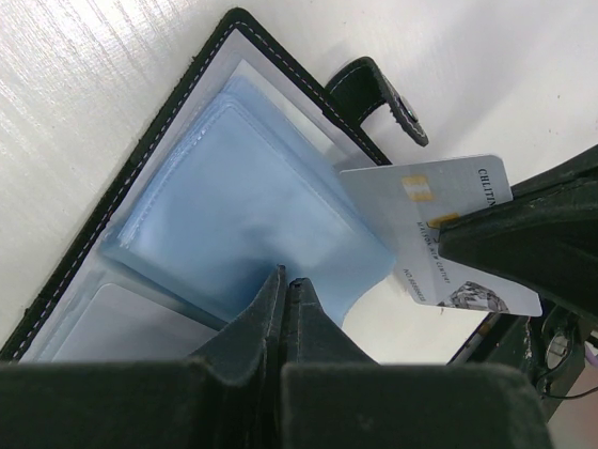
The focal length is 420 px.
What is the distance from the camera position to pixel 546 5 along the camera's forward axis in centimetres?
21.9

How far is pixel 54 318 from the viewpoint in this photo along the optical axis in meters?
0.115

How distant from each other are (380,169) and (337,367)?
0.114m

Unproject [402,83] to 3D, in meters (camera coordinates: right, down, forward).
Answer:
(0.043, -0.058, 0.174)

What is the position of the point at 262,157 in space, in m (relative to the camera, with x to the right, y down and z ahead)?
(-0.012, -0.021, 0.134)

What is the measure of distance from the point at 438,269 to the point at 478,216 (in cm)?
3.9

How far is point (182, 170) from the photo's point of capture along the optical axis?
0.122 metres

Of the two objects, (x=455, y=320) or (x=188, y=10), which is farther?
(x=455, y=320)

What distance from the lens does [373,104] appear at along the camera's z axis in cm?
16.3

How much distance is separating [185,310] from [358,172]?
0.244ft

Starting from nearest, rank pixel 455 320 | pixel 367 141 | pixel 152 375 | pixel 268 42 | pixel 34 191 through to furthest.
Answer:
1. pixel 152 375
2. pixel 34 191
3. pixel 268 42
4. pixel 367 141
5. pixel 455 320

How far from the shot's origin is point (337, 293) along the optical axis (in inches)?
6.45

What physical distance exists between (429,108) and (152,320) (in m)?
0.143

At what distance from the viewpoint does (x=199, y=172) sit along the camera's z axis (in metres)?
0.124

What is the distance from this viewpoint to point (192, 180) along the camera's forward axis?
4.87 inches

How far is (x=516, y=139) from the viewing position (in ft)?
0.749

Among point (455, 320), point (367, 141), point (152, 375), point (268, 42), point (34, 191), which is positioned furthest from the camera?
point (455, 320)

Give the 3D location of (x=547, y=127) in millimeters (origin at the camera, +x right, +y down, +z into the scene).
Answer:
(148, -58, 244)

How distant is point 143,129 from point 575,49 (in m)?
0.253

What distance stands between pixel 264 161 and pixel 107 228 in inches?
1.98

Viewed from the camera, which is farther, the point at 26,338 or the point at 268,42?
the point at 268,42

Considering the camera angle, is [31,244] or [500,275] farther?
[500,275]

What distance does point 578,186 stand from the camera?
10.7cm
